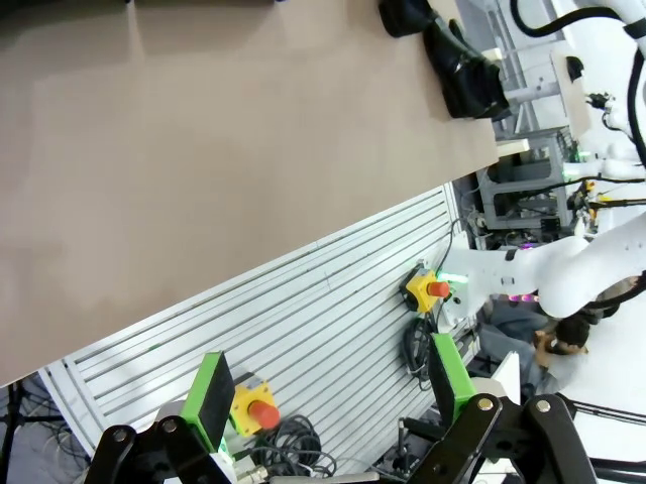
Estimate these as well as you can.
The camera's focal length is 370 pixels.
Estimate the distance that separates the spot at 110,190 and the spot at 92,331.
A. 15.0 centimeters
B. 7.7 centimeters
A. 15.0 centimeters
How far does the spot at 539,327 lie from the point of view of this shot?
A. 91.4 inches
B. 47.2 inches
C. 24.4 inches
A. 91.4 inches
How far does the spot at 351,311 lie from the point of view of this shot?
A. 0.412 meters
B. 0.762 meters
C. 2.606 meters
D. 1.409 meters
B. 0.762 meters
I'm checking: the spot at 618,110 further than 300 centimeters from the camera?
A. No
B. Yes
A. No
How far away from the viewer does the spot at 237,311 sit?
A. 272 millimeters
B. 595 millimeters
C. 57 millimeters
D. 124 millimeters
B. 595 millimeters
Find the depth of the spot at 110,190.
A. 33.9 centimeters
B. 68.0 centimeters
A. 33.9 centimeters
